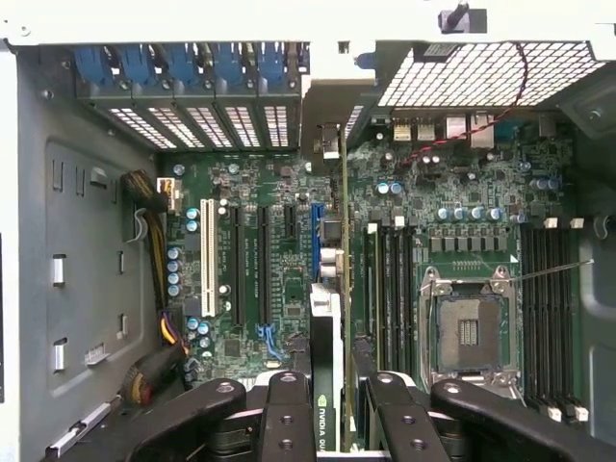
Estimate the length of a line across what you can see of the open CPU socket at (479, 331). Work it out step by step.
Physical span ≈ 7.8 cm
Opposite edges: (418, 333), (517, 331)
Apparent span = √((517 - 418)² + (333 - 331)²) = 99 px
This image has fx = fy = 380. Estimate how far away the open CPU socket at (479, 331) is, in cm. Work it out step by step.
Distance from the camera = focal length × physical span / apparent span = 380 × 7.8 / 99 = 29.9 cm
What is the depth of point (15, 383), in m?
0.14
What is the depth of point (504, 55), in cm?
18.6
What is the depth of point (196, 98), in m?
0.18
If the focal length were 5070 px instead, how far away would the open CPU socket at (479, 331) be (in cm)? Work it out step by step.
Distance from the camera = focal length × physical span / apparent span = 5070 × 7.8 / 99 = 399.5 cm
